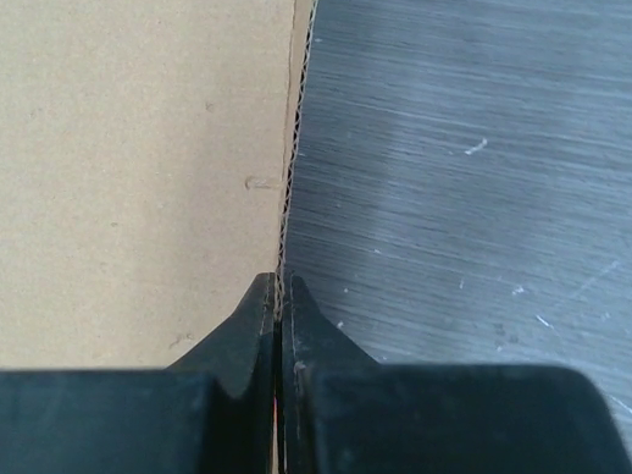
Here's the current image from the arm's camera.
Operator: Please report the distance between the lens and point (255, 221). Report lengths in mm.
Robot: 161 millimeters
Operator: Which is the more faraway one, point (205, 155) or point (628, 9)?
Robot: Point (628, 9)
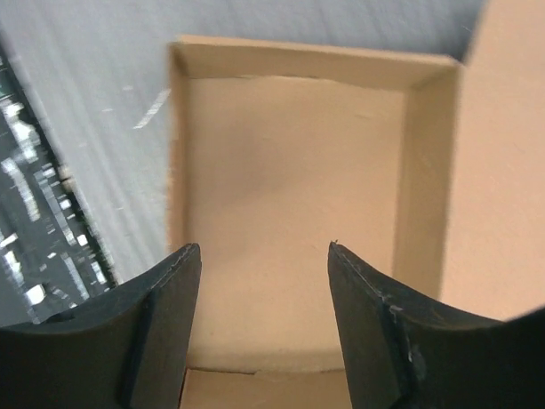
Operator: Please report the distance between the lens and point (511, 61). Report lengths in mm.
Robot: 246 millimeters
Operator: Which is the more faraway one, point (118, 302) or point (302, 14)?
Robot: Point (302, 14)
